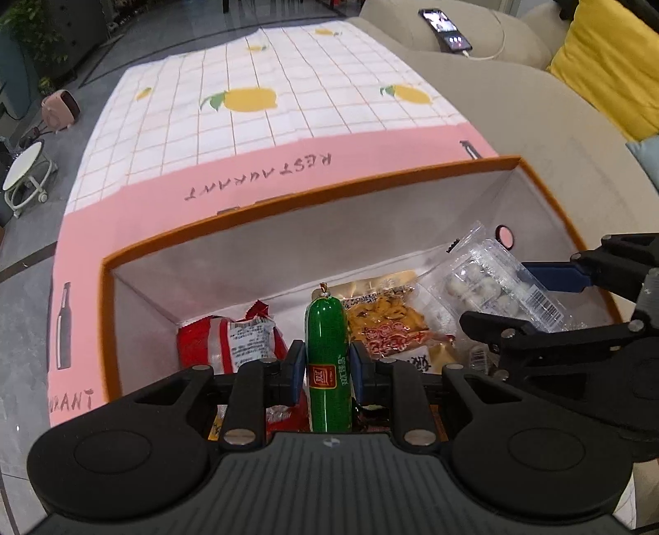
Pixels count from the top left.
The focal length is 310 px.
Input: Compare the depth of the point at (87,361) and the point at (126,319). Which is farther?
Output: the point at (87,361)
Input: Compare the depth of the point at (169,318) and the point at (184,145). Which is farther?
Output: the point at (184,145)
Input: Compare the depth of the point at (524,297) and the point at (169,370). Which is farther?
Output: the point at (169,370)
Input: So is the point at (560,244) further from the camera than 100 mm, would you say? Answer yes or no.
Output: yes
Input: Measure how far the point at (169,370) and the point at (87,361) are from each other.
Output: 121 mm
